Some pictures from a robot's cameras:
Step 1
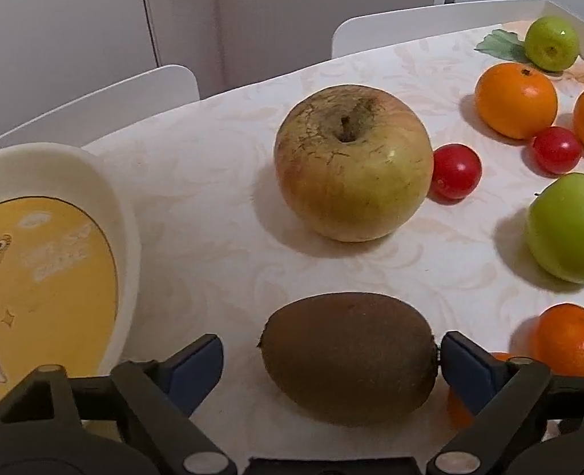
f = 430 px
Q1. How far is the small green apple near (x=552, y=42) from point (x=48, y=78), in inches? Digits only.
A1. 44.7

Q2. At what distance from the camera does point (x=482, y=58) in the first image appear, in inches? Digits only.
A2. 12.8

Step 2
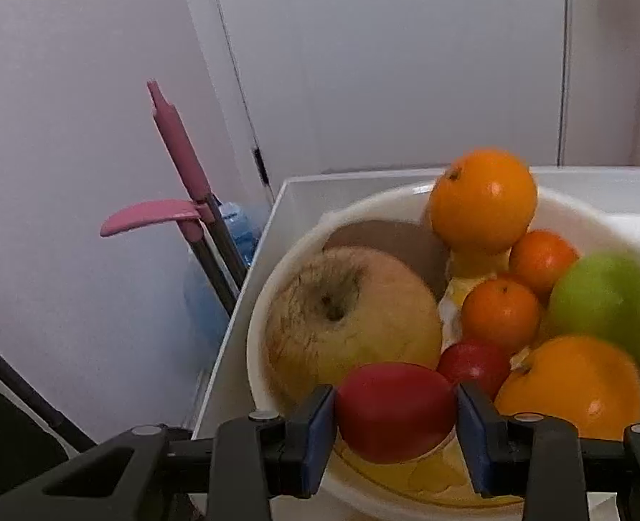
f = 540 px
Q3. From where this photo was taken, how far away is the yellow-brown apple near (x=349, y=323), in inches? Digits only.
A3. 7.7

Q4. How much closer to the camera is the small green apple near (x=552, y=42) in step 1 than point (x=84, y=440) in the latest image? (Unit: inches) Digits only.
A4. 6.7

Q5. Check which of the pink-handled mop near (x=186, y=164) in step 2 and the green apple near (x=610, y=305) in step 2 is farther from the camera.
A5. pink-handled mop

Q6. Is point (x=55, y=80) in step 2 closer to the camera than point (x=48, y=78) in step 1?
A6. Yep.

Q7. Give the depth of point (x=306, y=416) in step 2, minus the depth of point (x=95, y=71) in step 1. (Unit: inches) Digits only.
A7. -35.5

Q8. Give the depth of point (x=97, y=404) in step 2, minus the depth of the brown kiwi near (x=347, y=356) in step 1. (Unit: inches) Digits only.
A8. 26.2

